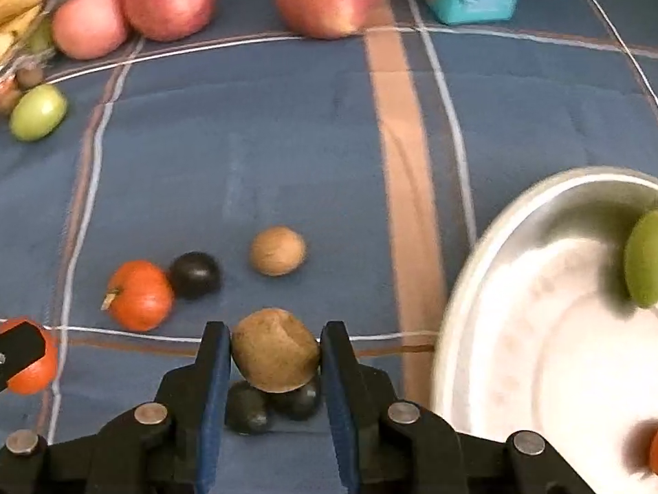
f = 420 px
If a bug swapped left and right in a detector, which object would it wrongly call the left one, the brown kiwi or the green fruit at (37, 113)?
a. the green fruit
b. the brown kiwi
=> b. the brown kiwi
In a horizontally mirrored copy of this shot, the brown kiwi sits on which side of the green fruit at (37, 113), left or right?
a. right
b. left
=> b. left
